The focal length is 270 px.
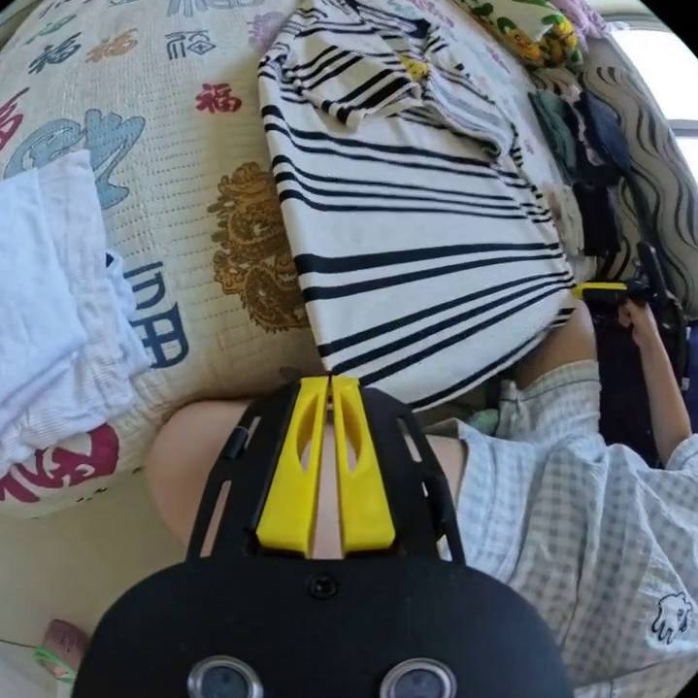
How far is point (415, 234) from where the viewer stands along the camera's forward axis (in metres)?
0.291

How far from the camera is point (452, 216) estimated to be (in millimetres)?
327

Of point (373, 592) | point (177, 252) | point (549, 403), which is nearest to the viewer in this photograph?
point (373, 592)

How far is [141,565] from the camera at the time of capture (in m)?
0.215

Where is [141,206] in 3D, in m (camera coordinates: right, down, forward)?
(-0.166, -0.121, 0.166)

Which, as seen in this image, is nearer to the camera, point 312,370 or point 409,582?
point 409,582

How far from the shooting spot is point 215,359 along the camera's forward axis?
210mm

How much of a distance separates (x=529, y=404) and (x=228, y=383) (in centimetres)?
46.1

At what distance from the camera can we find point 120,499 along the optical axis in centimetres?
21.5

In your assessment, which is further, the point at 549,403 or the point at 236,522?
the point at 549,403

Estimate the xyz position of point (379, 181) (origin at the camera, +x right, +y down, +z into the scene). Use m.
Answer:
(0.035, -0.185, 0.271)

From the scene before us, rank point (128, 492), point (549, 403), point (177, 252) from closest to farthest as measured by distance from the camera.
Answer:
point (177, 252) < point (128, 492) < point (549, 403)

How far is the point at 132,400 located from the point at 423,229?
1.102 ft

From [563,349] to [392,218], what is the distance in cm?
43.4

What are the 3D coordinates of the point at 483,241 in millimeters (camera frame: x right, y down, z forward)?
(194, -156, 353)

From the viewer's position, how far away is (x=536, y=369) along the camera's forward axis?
1.516 ft

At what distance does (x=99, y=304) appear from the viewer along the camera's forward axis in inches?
5.19

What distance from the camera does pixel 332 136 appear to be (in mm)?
243

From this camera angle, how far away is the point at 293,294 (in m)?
0.236

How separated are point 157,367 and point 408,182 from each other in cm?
32.5

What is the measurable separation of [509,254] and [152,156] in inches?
18.59

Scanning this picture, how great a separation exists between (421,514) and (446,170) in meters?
0.407

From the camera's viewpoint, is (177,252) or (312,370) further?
(312,370)
